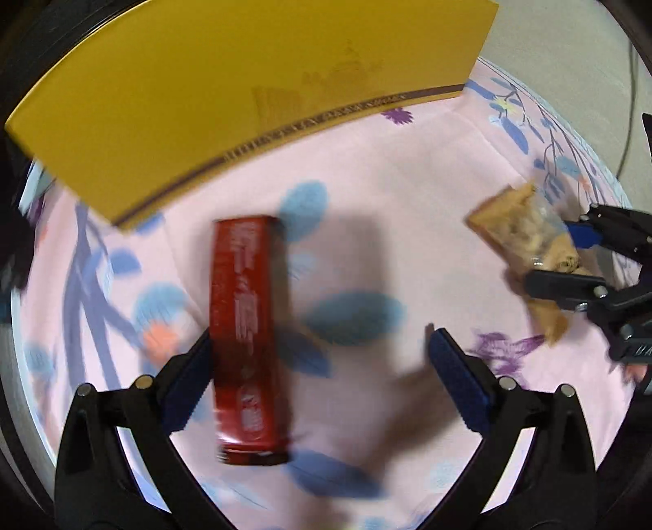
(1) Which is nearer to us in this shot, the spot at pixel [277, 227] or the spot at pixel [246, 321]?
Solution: spot at pixel [246, 321]
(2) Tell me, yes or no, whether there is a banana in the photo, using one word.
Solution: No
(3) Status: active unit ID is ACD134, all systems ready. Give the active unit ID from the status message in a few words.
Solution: ACD134
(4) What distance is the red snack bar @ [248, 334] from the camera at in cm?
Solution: 10.0
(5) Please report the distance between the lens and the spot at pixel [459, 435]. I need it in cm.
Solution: 9.2
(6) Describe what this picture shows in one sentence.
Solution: Black robot grippers reach over a pale pink cloth with a leaf and flower print, on which lie a red box, a small packet with a clear window and a large yellow item.
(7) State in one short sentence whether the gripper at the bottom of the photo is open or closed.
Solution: The gripper is open.
